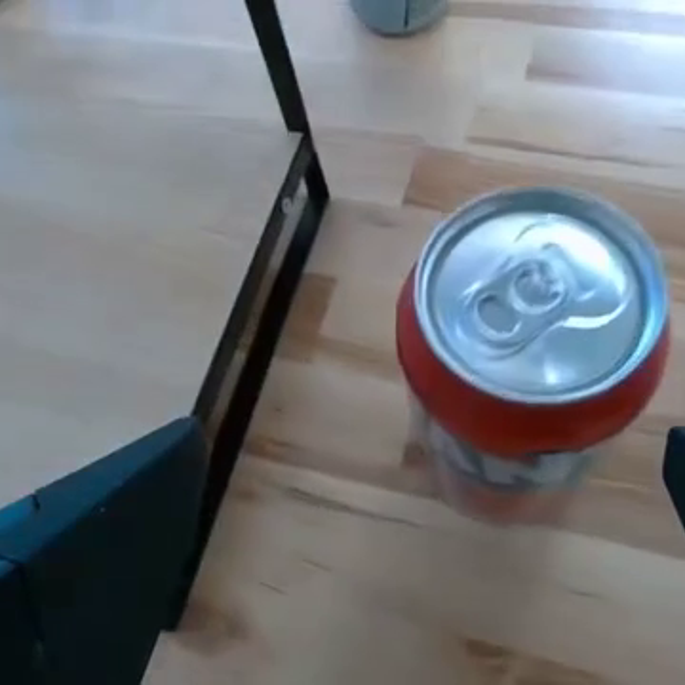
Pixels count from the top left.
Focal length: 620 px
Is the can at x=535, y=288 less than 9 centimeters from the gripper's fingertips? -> yep
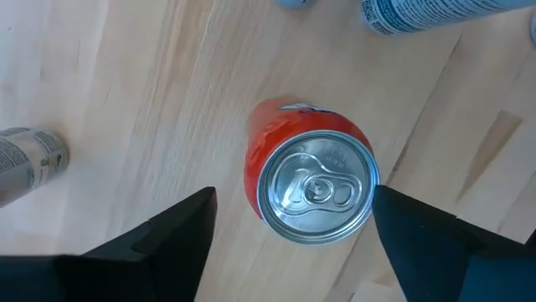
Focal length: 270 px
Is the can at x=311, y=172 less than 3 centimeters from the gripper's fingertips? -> yep
